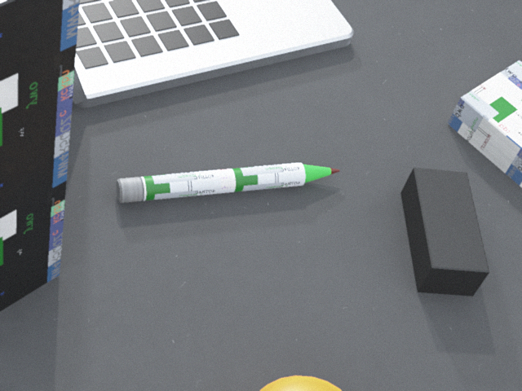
Q: Find the distance between the spot at x=122, y=68 and the camera.
a) 5 in
b) 11 in
c) 24 in
A: c
Q: Need depth of the box at x=444, y=232 from the camera.
a) 22 in
b) 11 in
A: a
Q: How much further from the lens than the spot at x=33, y=20 is the marker at x=217, y=182?
a) 8 in
b) 4 in
A: a
Q: which is deeper the spot at x=515, y=234 or the spot at x=84, y=293
a) the spot at x=84, y=293
b) the spot at x=515, y=234
A: b
Q: Estimate the distance between the camera and the spot at x=280, y=85.
a) 26 in
b) 18 in
A: a
Q: Which one is closer up, the spot at x=28, y=213 or the spot at x=161, y=173?
a) the spot at x=28, y=213
b) the spot at x=161, y=173
A: a
Q: distance from the marker at x=217, y=182 to the spot at x=122, y=68?
a) 4 in
b) 2 in
A: a
Q: Roughly how far is the spot at x=515, y=234 from the box at x=444, y=232 in the actual scene?
a) 10 in
b) 5 in
c) 3 in
d) 1 in
A: c
